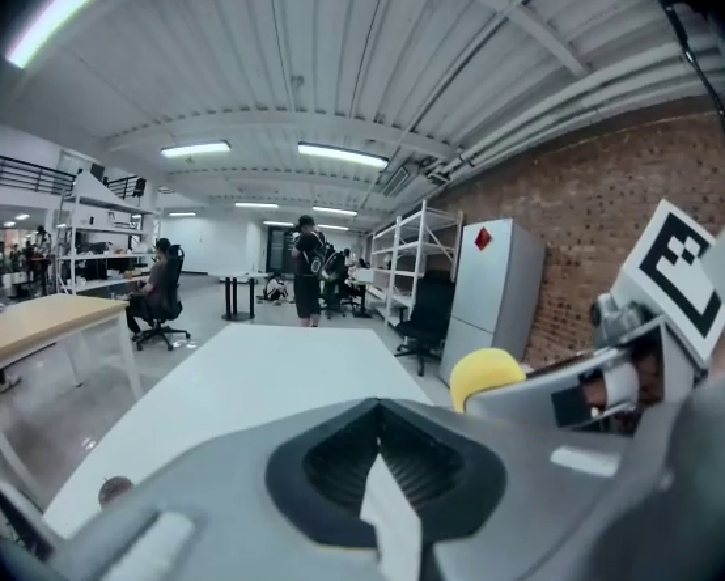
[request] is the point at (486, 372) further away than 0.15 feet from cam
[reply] yes
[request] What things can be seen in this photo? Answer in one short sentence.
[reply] There are tables, office chairs, white shelves, a fridge, several people, a yellow rounded object, a small dark round object, a black-and-white marker and part of a gripper.
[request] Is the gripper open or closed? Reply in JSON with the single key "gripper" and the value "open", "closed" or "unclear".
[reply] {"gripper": "unclear"}
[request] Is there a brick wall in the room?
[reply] Yes, there is.
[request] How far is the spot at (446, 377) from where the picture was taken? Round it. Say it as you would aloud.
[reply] five feet
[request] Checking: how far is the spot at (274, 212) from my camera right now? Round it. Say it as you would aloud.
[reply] fourteen feet
